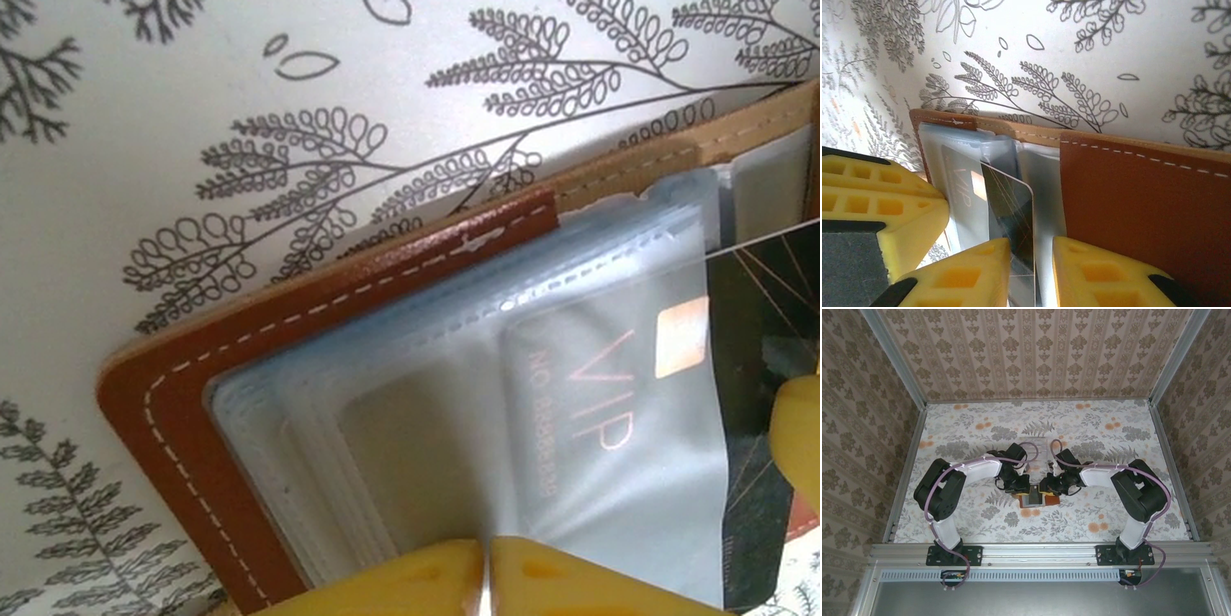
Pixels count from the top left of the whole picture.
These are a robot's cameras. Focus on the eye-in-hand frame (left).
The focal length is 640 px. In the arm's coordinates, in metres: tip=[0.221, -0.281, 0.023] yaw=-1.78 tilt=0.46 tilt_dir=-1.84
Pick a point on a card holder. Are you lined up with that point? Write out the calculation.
Card holder: at (185, 428)
Where the gripper would land: (448, 513)
Error right in the image ≈ -0.034 m
Error up in the image ≈ 0.031 m
Image right, in the arm's axes = (cos(yaw), sin(yaw)) = (cos(-1.78), sin(-1.78)) = (-0.208, -0.978)
Image up, in the arm's axes = (-sin(yaw), cos(yaw)) = (0.978, -0.208)
Move = error right * image right + error up * image up = -0.034 * (-0.208, -0.978) + 0.031 * (0.978, -0.208) = (0.037, 0.027) m
New position = tip + move = (0.221, -0.281) + (0.037, 0.027) = (0.258, -0.254) m
Distance to move = sqrt(0.037^2 + 0.027^2) = 0.046 m
Lined up (within 0.02 m)? 0.046 >= 0.02, so no
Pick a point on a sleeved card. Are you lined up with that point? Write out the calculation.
Sleeved card: at (594, 412)
Where the gripper would land: (448, 513)
Error right in the image ≈ 0.017 m
Error up in the image ≈ 0.022 m
Image right, in the arm's axes = (cos(yaw), sin(yaw)) = (cos(-1.78), sin(-1.78)) = (-0.208, -0.978)
Image up, in the arm's axes = (-sin(yaw), cos(yaw)) = (0.978, -0.208)
Move = error right * image right + error up * image up = 0.017 * (-0.208, -0.978) + 0.022 * (0.978, -0.208) = (0.018, -0.021) m
New position = tip + move = (0.221, -0.281) + (0.018, -0.021) = (0.239, -0.302) m
Distance to move = sqrt(0.018^2 + (-0.021)^2) = 0.028 m
Lined up (within 0.02 m)? 0.028 >= 0.02, so no
